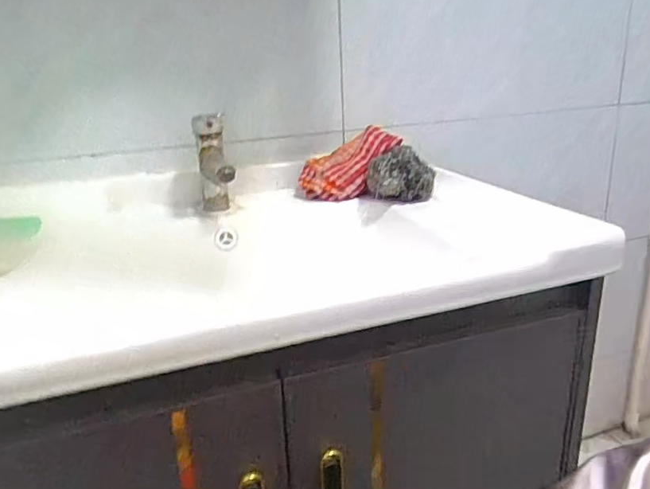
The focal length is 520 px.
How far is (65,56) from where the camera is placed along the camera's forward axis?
88.0cm

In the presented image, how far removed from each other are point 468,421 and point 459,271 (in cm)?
26.4

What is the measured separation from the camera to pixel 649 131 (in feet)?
3.763

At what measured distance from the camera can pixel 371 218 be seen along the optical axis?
30.18 inches

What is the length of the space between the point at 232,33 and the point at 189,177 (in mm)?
384

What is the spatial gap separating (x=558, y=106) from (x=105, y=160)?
851 mm

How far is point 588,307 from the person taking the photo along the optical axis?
535 millimetres

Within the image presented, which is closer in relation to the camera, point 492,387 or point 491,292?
point 491,292

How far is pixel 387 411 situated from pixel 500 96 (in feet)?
2.228

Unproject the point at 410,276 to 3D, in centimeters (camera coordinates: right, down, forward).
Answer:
(12.5, 4.7, 77.2)

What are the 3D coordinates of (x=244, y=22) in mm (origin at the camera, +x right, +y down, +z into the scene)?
(-155, -429, 1003)

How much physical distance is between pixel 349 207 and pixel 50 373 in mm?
493

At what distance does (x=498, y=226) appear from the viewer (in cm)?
77.5

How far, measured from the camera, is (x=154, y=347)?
1.255 feet

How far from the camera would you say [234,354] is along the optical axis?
40.5cm

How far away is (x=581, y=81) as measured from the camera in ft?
3.359

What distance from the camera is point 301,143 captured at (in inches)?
34.01

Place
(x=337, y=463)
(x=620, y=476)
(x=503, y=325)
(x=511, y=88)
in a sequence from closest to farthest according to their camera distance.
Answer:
(x=620, y=476) < (x=337, y=463) < (x=503, y=325) < (x=511, y=88)

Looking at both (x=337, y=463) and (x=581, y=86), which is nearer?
(x=337, y=463)

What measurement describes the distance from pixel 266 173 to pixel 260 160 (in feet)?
0.075

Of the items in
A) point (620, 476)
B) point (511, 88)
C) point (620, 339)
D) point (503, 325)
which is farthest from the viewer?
point (620, 339)

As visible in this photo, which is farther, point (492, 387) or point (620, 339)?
point (620, 339)

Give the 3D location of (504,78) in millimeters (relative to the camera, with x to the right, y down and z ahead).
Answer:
(331, -307, 961)
